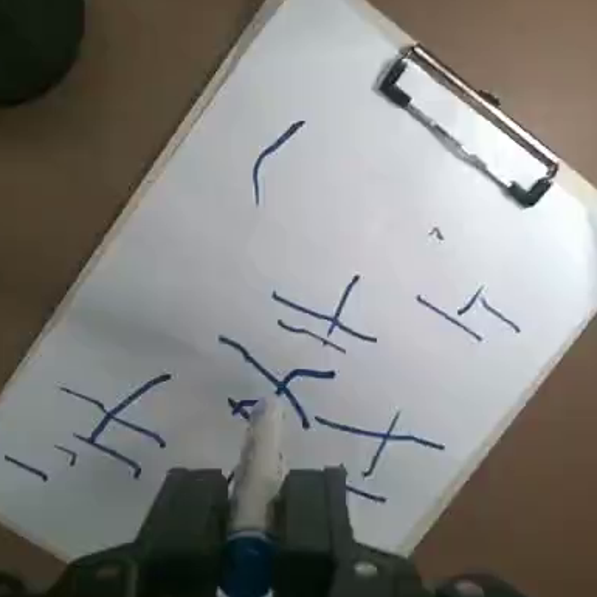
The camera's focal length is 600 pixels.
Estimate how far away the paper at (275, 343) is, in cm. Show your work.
True size ≈ 21.7 cm
Opposite edges: (123, 224), (457, 486)
Size in the image = √((457 - 123)² + (486 - 224)²) = 424 px
Depth = focal length · true size / size in the image = 600 · 21.7 / 424 = 30.7 cm
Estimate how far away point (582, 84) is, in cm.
29.1
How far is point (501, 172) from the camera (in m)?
0.290
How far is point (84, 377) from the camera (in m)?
0.292
